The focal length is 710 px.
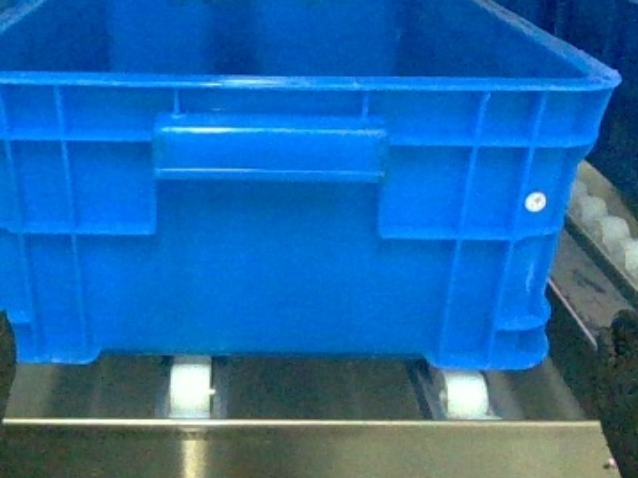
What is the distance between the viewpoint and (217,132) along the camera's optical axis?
30.6 centimetres

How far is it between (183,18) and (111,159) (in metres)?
0.418

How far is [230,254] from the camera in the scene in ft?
1.160

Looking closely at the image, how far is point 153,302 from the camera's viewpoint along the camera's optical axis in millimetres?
365

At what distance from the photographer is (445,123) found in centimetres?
33.0

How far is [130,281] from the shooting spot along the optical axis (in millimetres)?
357

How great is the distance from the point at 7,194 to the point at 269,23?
44.1 centimetres

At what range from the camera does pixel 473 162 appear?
339 millimetres

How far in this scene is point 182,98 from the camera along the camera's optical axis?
0.309m

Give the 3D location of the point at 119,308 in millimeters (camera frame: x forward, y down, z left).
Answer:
(365, 36, 103)

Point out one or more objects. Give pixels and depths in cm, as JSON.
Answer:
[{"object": "crate", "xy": [267, 173], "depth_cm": 31.5}]

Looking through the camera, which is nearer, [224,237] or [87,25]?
[224,237]

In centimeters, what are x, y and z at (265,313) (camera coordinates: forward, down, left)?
(37.5, 3.8, 2.8)

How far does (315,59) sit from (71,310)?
0.447 metres

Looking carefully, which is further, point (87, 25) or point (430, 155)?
point (87, 25)

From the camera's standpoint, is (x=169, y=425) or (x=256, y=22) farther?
(x=256, y=22)

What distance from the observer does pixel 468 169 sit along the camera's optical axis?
1.122 ft

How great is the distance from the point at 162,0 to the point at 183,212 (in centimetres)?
42.1
